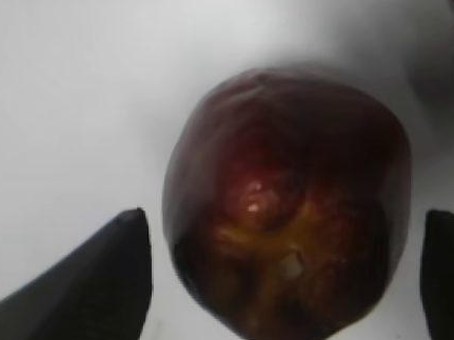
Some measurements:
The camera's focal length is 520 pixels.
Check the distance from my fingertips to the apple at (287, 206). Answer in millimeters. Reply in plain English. The distance separating the apple at (287, 206) from the fingertips is 14 mm.
